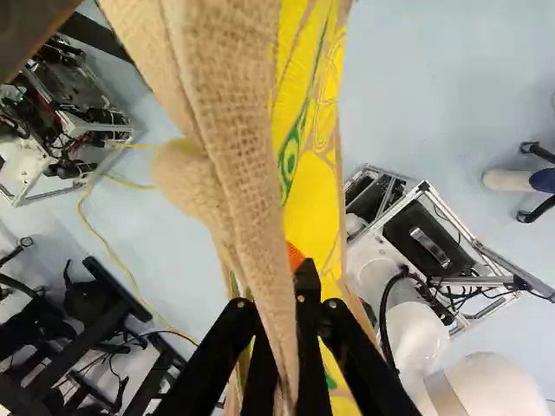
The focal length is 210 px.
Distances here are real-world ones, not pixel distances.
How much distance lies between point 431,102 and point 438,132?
0.14 metres

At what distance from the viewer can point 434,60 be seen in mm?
882

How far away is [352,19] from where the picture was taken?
855 millimetres

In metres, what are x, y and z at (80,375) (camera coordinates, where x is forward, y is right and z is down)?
(1.532, -1.589, 1.239)

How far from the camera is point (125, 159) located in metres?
1.10

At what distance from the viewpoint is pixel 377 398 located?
81 mm

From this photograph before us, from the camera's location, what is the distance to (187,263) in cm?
132.6

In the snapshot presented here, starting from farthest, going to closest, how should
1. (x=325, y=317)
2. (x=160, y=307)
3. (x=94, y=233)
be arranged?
(x=160, y=307)
(x=94, y=233)
(x=325, y=317)

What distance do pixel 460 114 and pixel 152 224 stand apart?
1.73 metres

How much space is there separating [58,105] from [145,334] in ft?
5.26

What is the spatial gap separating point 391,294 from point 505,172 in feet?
3.32

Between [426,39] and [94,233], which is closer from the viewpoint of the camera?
[426,39]

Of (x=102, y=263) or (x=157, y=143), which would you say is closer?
(x=157, y=143)

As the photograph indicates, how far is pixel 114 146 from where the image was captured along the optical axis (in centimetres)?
107.2

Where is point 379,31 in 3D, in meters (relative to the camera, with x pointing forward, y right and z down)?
(0.864, 0.406, -0.794)

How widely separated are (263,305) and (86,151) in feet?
4.65

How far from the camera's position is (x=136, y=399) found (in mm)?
1300

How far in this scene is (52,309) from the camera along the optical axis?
1511mm

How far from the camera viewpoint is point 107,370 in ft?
4.98

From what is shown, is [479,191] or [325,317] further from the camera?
[479,191]

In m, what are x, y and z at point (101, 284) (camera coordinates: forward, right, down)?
(1.379, -1.236, 0.460)

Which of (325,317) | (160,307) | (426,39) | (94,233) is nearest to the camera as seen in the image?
(325,317)

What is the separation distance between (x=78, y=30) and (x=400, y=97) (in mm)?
1219
